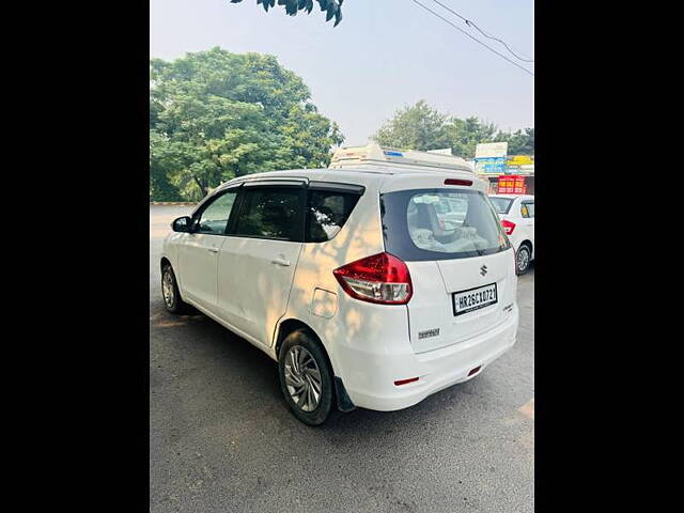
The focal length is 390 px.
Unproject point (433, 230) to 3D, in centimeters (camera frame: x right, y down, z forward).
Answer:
(60, -17, 254)

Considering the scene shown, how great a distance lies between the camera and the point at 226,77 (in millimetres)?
28750

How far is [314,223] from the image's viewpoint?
265 cm

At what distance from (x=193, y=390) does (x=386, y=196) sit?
7.00ft

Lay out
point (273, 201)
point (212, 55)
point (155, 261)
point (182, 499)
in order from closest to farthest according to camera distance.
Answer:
1. point (182, 499)
2. point (273, 201)
3. point (155, 261)
4. point (212, 55)

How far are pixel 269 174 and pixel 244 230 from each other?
0.51m

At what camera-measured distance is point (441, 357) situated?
90.9 inches

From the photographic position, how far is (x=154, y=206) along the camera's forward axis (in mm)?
23500

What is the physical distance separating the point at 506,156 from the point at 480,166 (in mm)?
2052

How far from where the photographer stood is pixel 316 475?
2193mm

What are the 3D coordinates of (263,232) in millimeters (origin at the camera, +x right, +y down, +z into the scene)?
(-621, -190, 3057)

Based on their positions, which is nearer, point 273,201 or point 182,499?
point 182,499

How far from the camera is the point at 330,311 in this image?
7.69 feet

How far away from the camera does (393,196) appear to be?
7.72 feet

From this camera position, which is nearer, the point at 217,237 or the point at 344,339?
the point at 344,339

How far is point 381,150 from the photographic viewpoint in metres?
4.57

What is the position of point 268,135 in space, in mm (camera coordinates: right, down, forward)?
(-5206, -8626, 27500)

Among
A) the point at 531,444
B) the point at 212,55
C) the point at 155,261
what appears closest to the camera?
the point at 531,444

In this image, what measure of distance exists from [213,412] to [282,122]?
29.7 meters

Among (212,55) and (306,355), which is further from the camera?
(212,55)

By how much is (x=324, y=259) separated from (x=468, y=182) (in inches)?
47.0

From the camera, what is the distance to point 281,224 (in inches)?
114

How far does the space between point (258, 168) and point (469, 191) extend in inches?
984
